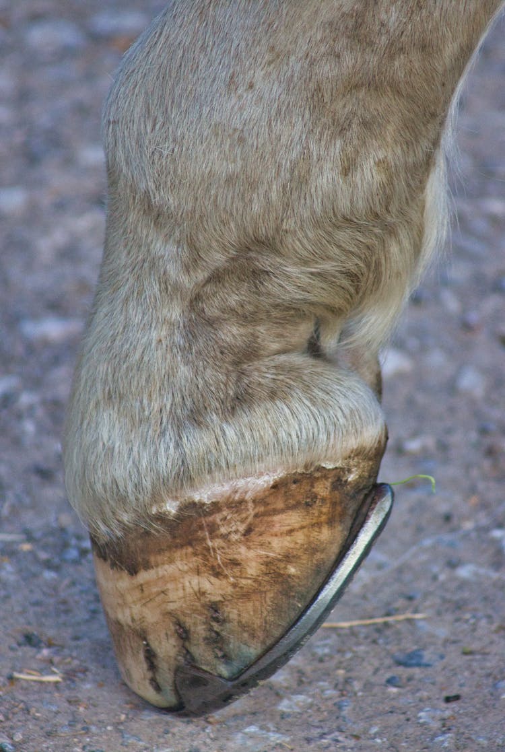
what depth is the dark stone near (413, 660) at Approx. 0.61 m.
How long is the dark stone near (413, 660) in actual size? Approx. 0.02 m.
